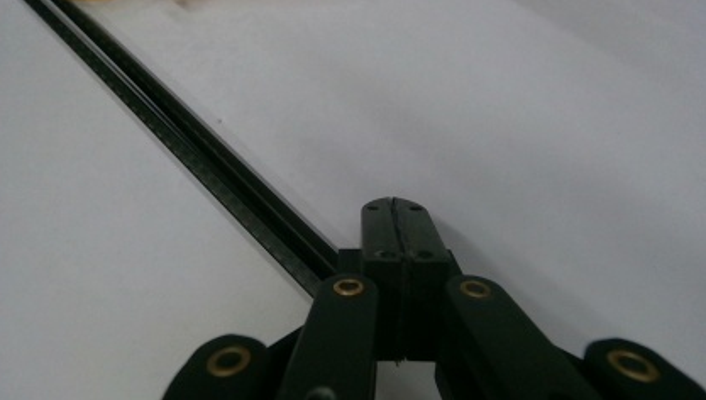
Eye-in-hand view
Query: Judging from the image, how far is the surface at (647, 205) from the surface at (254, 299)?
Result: Approx. 12.1cm.
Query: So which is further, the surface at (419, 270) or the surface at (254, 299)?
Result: The surface at (254, 299).
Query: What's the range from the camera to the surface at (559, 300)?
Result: Approx. 10.5cm.
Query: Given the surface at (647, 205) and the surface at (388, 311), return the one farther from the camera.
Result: The surface at (647, 205).
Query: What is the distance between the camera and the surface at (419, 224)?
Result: Approx. 8.5cm.
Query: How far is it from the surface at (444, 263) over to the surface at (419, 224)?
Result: Approx. 1.4cm.
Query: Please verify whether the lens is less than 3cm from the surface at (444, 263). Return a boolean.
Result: False
